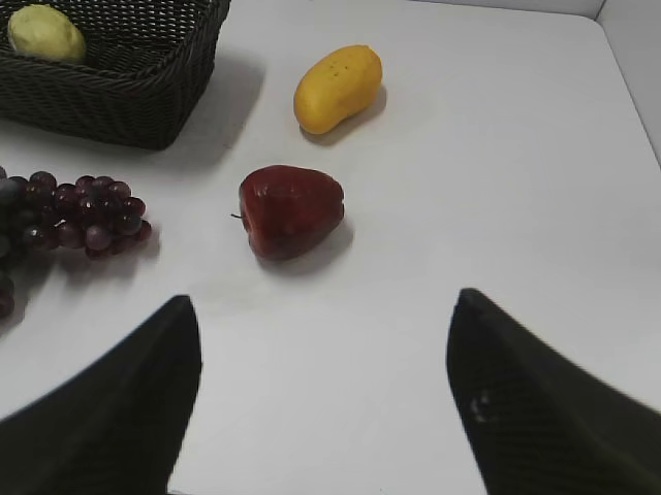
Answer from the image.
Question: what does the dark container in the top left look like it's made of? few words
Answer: Black woven wicker or plastic

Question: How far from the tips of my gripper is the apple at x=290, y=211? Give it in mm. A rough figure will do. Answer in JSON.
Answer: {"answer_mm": 262}

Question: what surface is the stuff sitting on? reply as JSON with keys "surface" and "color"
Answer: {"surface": "flat tabletop", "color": "white"}

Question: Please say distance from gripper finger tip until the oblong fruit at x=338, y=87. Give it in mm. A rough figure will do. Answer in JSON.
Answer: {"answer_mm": 413}

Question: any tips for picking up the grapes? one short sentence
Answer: Grip the bunch gently around its middle and lift slowly so none get squashed or pulled off.

